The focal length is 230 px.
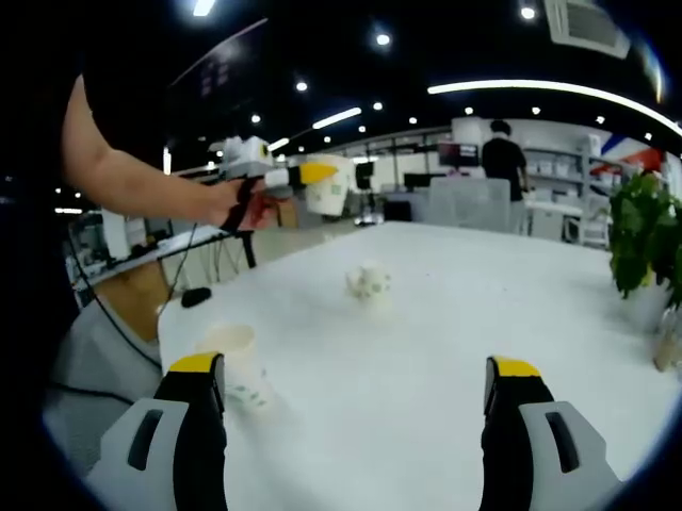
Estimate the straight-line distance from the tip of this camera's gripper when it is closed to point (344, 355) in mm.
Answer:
207

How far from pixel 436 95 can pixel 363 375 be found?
494.6cm

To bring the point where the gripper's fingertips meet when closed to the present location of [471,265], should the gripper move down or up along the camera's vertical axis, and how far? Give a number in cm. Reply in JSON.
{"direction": "up", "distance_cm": 3.6}

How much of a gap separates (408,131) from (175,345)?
6141mm

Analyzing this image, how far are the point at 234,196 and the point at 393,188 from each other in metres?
5.736

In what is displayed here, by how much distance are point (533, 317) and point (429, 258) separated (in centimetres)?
38.9

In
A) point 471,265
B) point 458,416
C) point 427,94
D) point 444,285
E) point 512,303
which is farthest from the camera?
point 427,94

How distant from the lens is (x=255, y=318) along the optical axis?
1.389 ft

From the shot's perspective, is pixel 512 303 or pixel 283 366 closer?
pixel 283 366

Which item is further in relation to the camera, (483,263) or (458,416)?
(483,263)

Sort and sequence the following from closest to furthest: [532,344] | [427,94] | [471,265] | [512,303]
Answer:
[532,344] → [512,303] → [471,265] → [427,94]

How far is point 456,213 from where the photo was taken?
3.444 feet

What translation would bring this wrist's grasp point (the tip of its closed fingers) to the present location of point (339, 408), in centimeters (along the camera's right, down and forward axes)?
(-2.6, 11.9, 9.4)

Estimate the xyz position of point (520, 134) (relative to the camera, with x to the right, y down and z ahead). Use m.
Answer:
(3.565, -2.640, 3.250)

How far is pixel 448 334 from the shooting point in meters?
0.328

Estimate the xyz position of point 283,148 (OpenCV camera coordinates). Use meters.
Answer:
(-1.916, -3.098, 5.596)

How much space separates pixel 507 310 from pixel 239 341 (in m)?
0.449

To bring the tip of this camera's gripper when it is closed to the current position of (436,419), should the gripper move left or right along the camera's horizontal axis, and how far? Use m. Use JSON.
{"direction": "right", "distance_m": 0.080}

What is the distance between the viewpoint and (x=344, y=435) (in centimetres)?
18.4

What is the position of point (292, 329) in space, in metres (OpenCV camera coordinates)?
(-0.108, 0.128, 0.386)

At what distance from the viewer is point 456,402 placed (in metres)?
0.203

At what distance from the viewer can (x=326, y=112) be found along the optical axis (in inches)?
164.39

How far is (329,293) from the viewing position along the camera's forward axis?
51.1cm

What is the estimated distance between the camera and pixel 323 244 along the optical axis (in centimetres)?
94.9

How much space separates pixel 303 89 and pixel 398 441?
378.2 cm

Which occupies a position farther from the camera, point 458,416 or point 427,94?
point 427,94

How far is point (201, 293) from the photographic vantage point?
0.512 m
